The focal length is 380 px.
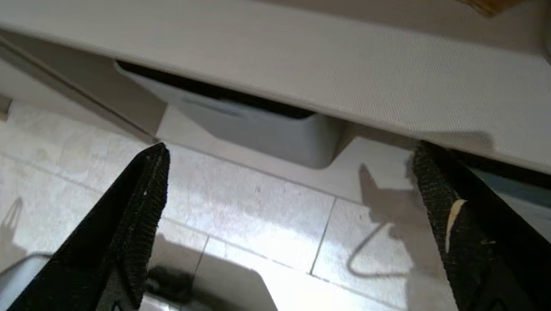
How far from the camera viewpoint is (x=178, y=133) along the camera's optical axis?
718 millimetres

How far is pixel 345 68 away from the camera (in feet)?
0.857

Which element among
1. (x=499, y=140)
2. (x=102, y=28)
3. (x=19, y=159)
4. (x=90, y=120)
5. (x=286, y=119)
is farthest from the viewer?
(x=19, y=159)

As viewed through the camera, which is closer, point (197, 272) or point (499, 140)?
point (499, 140)

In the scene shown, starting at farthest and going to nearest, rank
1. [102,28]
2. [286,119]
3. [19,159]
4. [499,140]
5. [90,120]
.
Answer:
[19,159]
[90,120]
[286,119]
[102,28]
[499,140]

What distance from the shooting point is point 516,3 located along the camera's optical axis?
249 millimetres

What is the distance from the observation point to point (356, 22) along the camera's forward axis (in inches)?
10.54

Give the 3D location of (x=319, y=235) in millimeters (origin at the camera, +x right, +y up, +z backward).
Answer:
(76, -142, -678)

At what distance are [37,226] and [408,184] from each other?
75.4cm

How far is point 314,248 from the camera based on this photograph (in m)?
0.673

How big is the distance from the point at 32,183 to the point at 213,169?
423mm

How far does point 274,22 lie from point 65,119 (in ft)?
2.319

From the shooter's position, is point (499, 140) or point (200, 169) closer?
point (499, 140)

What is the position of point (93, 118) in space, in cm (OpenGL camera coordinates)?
(-30.9, 6.2, -62.6)

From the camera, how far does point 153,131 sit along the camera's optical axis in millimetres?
713

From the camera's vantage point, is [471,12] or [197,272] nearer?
[471,12]

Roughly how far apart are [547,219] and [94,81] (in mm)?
574

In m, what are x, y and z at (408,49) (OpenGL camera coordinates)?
(0.088, 0.070, -0.256)

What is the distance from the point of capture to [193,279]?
0.702 meters

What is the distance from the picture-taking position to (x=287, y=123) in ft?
1.281

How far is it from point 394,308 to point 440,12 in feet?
1.693

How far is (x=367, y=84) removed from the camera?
0.256 meters

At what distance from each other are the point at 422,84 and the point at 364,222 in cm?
45.8
